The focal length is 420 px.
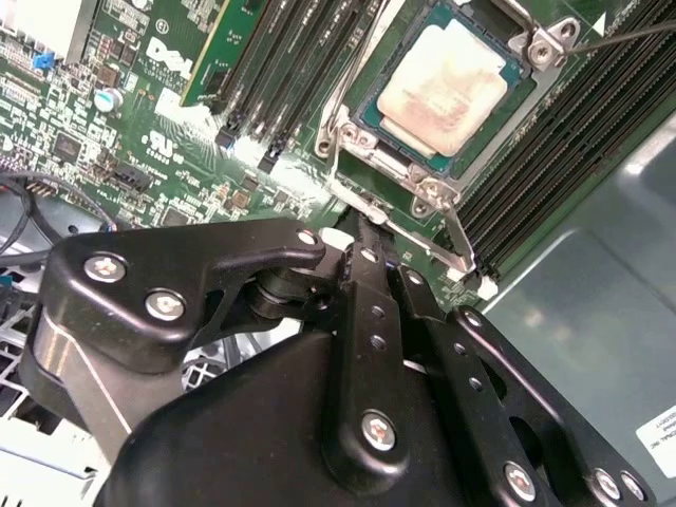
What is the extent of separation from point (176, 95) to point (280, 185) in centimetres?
6.0

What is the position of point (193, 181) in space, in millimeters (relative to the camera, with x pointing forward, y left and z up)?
(203, 69, 34)

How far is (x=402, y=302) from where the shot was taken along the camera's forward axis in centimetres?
11.4

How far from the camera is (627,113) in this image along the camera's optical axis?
0.181 m

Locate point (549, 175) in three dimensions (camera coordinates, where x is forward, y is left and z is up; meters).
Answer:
(0.194, -0.100, 0.035)

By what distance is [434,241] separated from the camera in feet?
0.709

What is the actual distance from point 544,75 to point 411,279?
114 mm

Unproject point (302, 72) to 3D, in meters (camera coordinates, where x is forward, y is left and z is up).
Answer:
(0.175, 0.014, 0.075)

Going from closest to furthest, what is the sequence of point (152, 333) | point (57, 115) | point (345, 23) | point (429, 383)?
point (152, 333)
point (429, 383)
point (345, 23)
point (57, 115)

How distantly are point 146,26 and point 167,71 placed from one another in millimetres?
18

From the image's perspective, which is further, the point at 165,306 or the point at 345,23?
the point at 345,23

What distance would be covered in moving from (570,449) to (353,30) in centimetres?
15.9

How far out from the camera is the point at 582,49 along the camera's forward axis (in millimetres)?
158

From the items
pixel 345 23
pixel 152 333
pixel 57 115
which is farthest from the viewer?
pixel 57 115

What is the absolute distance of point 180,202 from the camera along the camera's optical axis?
0.209 m

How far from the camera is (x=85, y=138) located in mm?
194

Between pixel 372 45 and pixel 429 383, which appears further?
pixel 372 45

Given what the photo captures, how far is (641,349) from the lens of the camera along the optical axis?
0.145 metres

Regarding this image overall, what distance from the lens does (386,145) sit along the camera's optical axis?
0.617 feet

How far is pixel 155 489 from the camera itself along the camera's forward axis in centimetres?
4.7

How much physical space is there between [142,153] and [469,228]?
16.3 centimetres

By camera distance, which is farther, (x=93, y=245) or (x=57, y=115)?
(x=57, y=115)
